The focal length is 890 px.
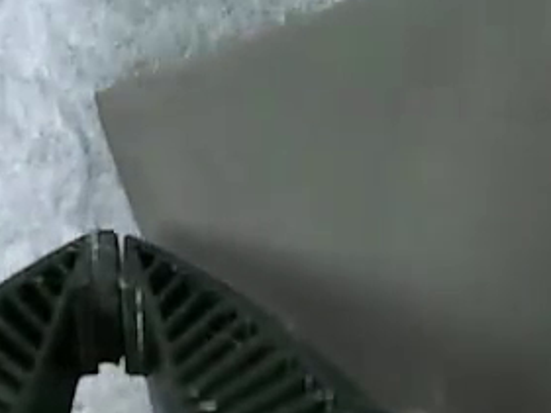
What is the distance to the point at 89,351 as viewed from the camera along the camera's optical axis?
0.388ft

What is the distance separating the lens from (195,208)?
149 mm

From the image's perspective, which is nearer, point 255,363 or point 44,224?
point 255,363

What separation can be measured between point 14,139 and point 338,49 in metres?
0.056

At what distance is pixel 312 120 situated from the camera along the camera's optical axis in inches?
5.86

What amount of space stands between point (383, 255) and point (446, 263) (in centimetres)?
1.0

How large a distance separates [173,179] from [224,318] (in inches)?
1.67

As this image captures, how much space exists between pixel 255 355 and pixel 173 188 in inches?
1.98

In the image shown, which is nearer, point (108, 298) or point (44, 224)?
point (108, 298)

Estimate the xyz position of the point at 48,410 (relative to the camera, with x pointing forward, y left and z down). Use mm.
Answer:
(103, 26, 23)

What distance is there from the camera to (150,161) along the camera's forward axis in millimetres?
148

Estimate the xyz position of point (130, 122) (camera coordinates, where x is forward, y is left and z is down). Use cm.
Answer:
(14.8, 2.4, -1.4)

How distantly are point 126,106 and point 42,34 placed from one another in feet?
0.061

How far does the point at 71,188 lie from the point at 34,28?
0.092ft

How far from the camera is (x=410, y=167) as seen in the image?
153 millimetres

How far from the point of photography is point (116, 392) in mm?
160

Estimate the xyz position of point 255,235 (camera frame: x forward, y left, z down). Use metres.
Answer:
(0.151, 0.003, 0.005)

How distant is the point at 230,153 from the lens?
0.148 m

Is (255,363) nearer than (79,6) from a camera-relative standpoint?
Yes

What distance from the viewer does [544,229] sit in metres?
0.157

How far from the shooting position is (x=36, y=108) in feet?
0.476
